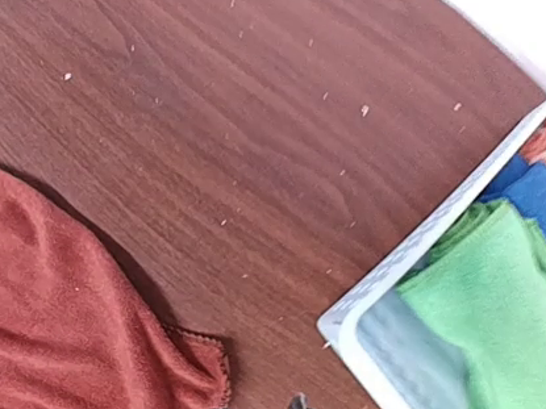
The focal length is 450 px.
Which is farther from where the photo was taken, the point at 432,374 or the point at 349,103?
the point at 349,103

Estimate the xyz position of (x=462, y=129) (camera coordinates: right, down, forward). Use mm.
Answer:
(156, -61, 342)

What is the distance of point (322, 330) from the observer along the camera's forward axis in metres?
0.273

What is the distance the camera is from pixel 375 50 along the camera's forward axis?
34.5cm

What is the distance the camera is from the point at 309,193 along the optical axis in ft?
1.010

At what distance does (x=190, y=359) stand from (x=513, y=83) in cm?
36.1

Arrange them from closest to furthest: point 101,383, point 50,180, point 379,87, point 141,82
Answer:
point 101,383, point 50,180, point 141,82, point 379,87

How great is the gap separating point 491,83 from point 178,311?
32.3 centimetres

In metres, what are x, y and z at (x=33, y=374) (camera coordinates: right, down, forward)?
(-0.156, 0.113, 0.249)

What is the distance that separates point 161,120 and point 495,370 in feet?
0.904

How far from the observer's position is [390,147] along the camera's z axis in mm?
326

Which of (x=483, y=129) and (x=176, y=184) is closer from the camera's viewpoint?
(x=176, y=184)

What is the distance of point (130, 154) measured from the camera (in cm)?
29.4

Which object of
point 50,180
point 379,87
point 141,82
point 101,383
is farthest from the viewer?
point 379,87

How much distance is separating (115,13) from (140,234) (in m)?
0.178

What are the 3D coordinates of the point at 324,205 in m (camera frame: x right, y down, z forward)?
(0.035, 0.001, 0.308)

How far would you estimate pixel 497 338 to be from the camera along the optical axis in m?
0.236

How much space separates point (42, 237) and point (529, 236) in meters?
0.320

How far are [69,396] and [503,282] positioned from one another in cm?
27.7

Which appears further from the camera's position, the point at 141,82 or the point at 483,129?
the point at 483,129

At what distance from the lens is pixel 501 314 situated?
236 millimetres

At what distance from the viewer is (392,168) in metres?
0.323

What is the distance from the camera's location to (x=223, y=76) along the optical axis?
0.318 metres
